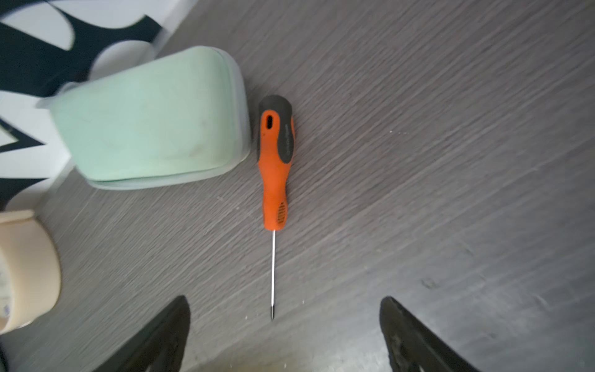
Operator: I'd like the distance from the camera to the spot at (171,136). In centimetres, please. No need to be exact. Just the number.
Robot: 14
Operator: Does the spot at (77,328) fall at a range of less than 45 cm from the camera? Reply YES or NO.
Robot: YES
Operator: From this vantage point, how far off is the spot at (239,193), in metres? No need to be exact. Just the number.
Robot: 0.17
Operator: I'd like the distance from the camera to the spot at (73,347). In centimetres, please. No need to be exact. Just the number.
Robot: 28
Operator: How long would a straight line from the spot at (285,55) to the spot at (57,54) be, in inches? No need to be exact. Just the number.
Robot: 8
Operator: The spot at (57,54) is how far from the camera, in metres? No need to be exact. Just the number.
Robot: 0.18
